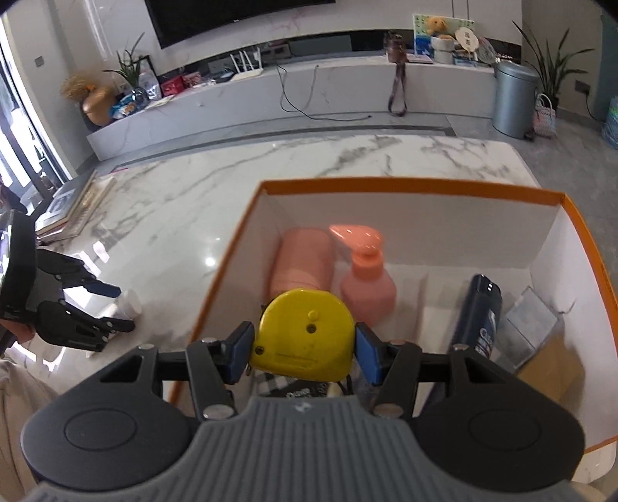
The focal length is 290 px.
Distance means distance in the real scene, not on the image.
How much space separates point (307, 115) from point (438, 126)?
29.91 inches

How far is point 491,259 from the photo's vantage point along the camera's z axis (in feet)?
0.868

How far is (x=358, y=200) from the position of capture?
0.811 feet

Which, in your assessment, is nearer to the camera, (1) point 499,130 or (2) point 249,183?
(2) point 249,183

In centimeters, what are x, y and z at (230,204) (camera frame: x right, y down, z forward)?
(-11.7, -8.7, 43.9)

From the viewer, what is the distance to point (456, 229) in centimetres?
24.6

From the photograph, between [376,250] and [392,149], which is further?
[392,149]

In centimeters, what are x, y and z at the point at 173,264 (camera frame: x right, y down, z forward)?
(-18.3, 0.6, 37.7)

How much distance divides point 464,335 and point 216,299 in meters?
0.174

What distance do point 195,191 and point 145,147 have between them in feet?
6.315

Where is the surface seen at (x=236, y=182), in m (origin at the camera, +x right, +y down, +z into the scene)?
(-0.117, -0.134, 0.478)

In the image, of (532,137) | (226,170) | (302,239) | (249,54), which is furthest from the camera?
(249,54)

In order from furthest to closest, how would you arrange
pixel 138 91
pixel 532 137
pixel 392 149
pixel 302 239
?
pixel 138 91
pixel 532 137
pixel 392 149
pixel 302 239

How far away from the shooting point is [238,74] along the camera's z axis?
153.3cm

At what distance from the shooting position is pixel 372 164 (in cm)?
44.2

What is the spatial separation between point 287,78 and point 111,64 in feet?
5.049

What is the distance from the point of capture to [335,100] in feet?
4.838

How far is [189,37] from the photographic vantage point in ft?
4.476

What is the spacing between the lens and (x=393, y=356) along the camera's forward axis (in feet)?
0.318

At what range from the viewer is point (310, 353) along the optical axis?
130mm

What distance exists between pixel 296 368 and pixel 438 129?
153.1 cm

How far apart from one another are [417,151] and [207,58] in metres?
1.862

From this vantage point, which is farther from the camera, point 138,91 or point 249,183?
point 138,91
